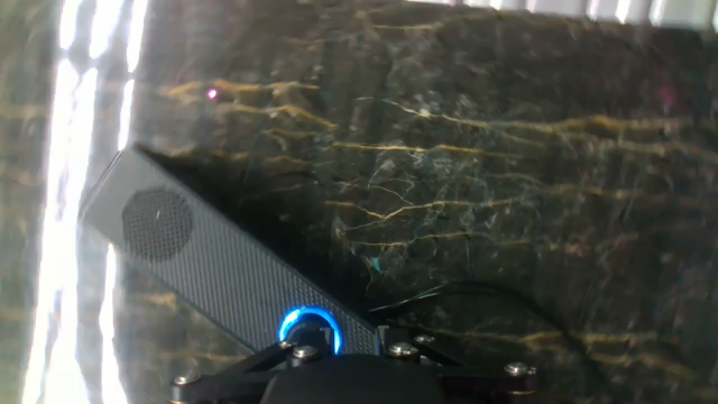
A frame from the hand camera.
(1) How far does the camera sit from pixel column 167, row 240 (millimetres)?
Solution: approx. 296 millimetres
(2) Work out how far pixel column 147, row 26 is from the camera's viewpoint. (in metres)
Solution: approx. 0.341 metres
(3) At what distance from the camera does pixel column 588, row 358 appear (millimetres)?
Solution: approx. 342 millimetres
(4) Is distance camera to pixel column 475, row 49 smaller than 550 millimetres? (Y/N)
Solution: Y
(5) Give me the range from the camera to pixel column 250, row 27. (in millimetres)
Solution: approx. 334 millimetres
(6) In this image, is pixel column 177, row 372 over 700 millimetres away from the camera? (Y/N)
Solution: N
